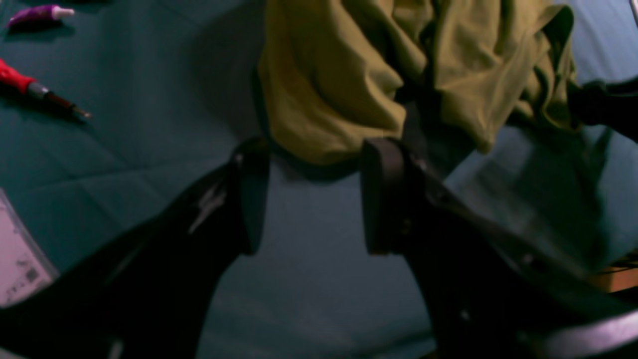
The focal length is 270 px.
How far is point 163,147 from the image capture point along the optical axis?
22.9 centimetres

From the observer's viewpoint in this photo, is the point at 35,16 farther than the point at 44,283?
Yes

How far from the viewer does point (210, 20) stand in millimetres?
271

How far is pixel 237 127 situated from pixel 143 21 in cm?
14.7

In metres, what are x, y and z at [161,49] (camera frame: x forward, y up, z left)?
(0.255, 0.126, 0.154)

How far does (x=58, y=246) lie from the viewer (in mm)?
196

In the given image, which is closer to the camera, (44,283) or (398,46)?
(44,283)

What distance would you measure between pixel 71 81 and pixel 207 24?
0.431ft

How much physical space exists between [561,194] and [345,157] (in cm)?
22.3

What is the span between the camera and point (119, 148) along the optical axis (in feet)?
0.733

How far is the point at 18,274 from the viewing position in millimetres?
178

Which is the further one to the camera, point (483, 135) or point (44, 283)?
point (483, 135)

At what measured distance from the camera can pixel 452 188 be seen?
254mm

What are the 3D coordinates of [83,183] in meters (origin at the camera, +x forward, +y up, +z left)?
(0.212, -0.001, 0.190)

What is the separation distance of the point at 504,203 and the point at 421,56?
0.523 ft

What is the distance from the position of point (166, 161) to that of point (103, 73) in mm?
105

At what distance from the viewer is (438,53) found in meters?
0.248

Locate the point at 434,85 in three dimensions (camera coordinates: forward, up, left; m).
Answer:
(0.253, 0.091, -0.103)

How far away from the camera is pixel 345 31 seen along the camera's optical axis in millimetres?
213

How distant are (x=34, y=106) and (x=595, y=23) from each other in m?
0.631

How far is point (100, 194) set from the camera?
211mm
